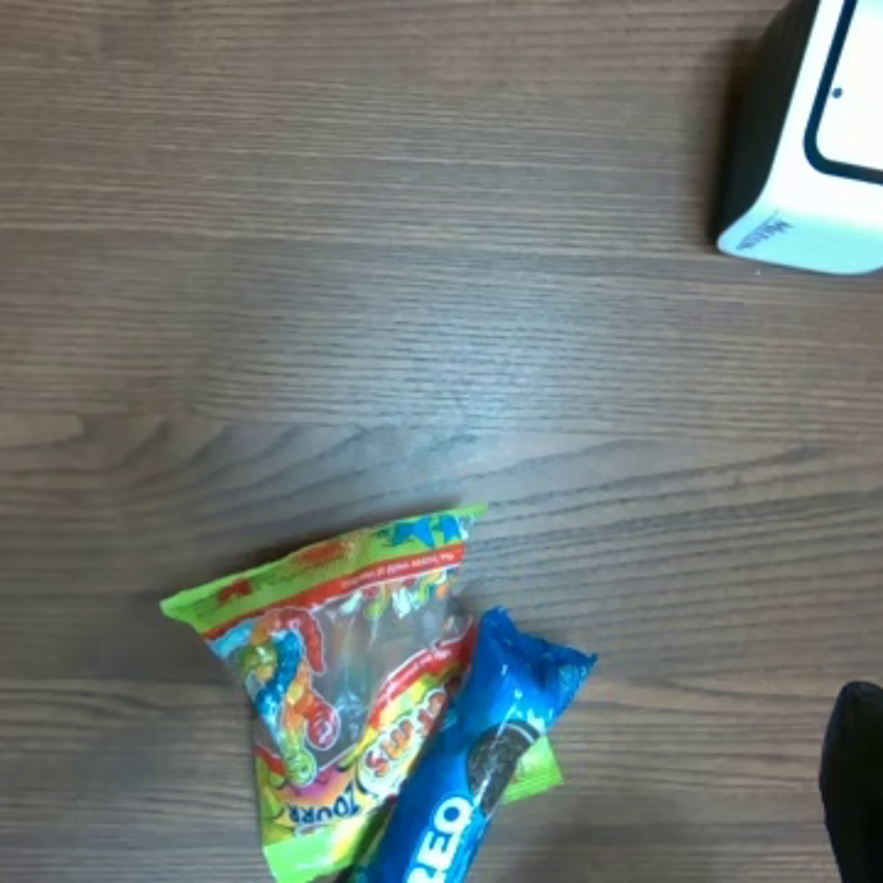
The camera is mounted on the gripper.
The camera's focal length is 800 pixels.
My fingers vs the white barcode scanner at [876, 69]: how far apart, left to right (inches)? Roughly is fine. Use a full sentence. In the left-right direction, the white barcode scanner at [876, 69] is displaced from the claw by 8 inches right.
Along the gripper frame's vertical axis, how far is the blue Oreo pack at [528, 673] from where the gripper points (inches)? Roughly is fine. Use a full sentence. The gripper's vertical error to the blue Oreo pack at [528, 673], expressed in its own frame, is 7 inches down.
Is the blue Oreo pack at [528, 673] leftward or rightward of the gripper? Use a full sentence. To center on the blue Oreo pack at [528, 673], the arm must translate right.
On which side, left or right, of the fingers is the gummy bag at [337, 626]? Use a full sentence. The gummy bag at [337, 626] lies to the gripper's left.
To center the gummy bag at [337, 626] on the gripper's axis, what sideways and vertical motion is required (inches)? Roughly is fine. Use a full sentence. In the end effector's frame, pointing the fingers straight at the gummy bag at [337, 626] calls for a shift of 1 inch left and 6 inches down.
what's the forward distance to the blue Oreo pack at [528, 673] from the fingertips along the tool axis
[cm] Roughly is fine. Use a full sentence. The axial distance from the jaws to the blue Oreo pack at [528, 673] is 19 centimetres.
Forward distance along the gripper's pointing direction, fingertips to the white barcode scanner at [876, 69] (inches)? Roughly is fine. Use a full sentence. The forward distance from the fingertips along the gripper's axis to the white barcode scanner at [876, 69] is 12 inches.
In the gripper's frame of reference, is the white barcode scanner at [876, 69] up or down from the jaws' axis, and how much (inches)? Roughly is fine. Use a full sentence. The up/down move of the end effector in its own frame that lines it up with the white barcode scanner at [876, 69] is 3 inches up.
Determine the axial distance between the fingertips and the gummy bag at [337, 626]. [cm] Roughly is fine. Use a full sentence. The approach-axis offset between the TCP and the gummy bag at [337, 626] is 19 centimetres.
